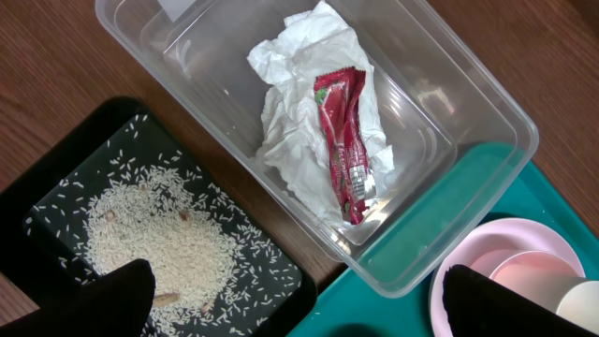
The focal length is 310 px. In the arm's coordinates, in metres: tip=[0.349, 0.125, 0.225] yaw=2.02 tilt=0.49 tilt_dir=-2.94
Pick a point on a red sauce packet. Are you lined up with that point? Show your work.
Red sauce packet: at (338, 85)
Where the gripper would land: (271, 204)
Gap right in the image ≈ 0.056 m
Gap up in the image ≈ 0.112 m
Image right, in the arm's axes = (cos(yaw), sin(yaw)) = (cos(2.02), sin(2.02)) = (-0.434, 0.901)
Image up, in the arm's axes = (-sin(yaw), cos(yaw)) = (-0.901, -0.434)
Move = gap right * image right + gap up * image up = 0.056 * (-0.434, 0.901) + 0.112 * (-0.901, -0.434) = (-0.125, 0.002) m
New position = tip + move = (0.349, 0.125) + (-0.125, 0.002) = (0.224, 0.127) m
Length of the move = sqrt((-0.125)^2 + 0.002^2) = 0.125 m
Lined up (within 0.02 m)? 0.125 >= 0.02, so no
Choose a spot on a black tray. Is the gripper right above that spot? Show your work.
Black tray: at (80, 157)
Where the gripper would land: (271, 204)
Gap right in the image ≈ -0.192 m
Gap up in the image ≈ 0.047 m
Image right, in the arm's axes = (cos(yaw), sin(yaw)) = (cos(2.02), sin(2.02)) = (-0.434, 0.901)
Image up, in the arm's axes = (-sin(yaw), cos(yaw)) = (-0.901, -0.434)
Move = gap right * image right + gap up * image up = -0.192 * (-0.434, 0.901) + 0.047 * (-0.901, -0.434) = (0.041, -0.193) m
New position = tip + move = (0.349, 0.125) + (0.041, -0.193) = (0.390, -0.068) m
Length of the move = sqrt(0.041^2 + (-0.193)^2) = 0.197 m
Lined up (within 0.02 m)? 0.197 >= 0.02, so no
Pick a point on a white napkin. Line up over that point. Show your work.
White napkin: at (314, 48)
Where the gripper would land: (271, 204)
Gap right in the image ≈ 0.038 m
Gap up in the image ≈ 0.153 m
Image right, in the arm's axes = (cos(yaw), sin(yaw)) = (cos(2.02), sin(2.02)) = (-0.434, 0.901)
Image up, in the arm's axes = (-sin(yaw), cos(yaw)) = (-0.901, -0.434)
Move = gap right * image right + gap up * image up = 0.038 * (-0.434, 0.901) + 0.153 * (-0.901, -0.434) = (-0.154, -0.032) m
New position = tip + move = (0.349, 0.125) + (-0.154, -0.032) = (0.195, 0.093) m
Length of the move = sqrt((-0.154)^2 + (-0.032)^2) = 0.157 m
Lined up already (within 0.02 m)? 0.157 >= 0.02, so no
